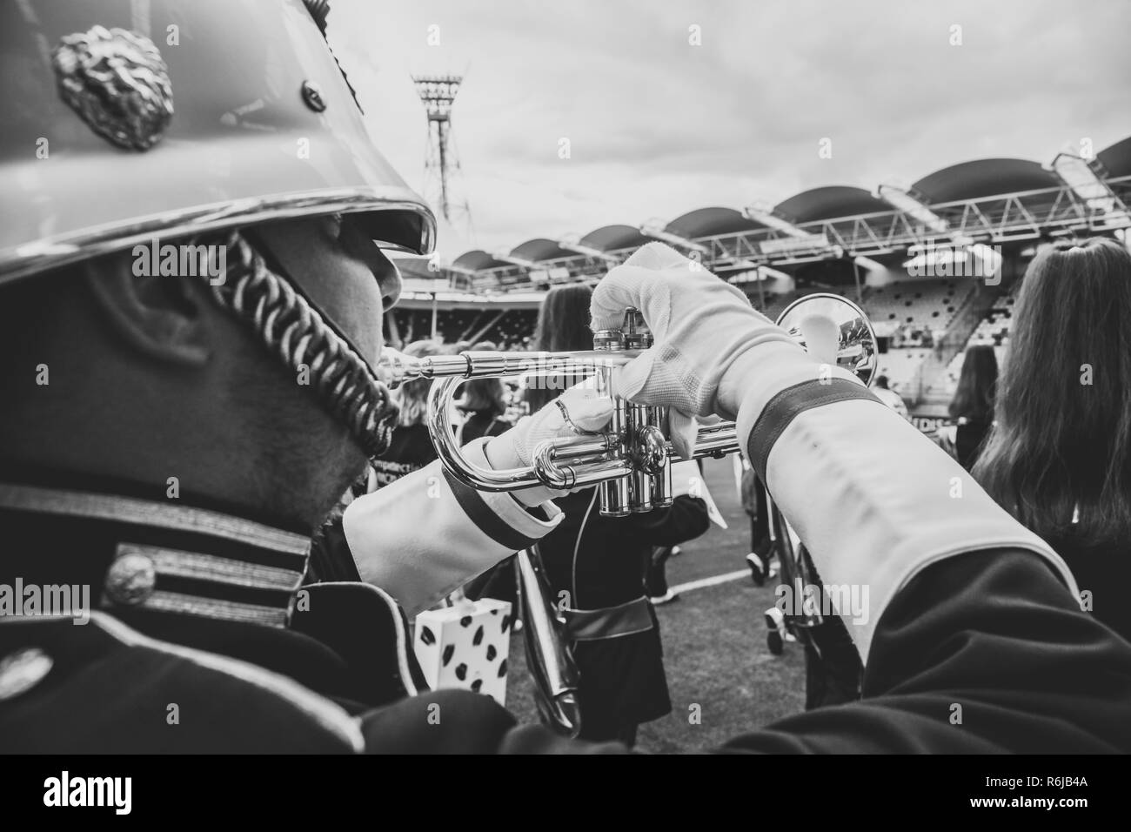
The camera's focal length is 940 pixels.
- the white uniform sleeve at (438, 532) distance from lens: 676 mm.
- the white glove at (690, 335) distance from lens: 594 mm.
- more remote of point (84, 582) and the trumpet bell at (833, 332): The trumpet bell at (833, 332).
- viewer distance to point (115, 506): 412 mm.
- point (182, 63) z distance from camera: 440 mm.
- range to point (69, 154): 417 mm.
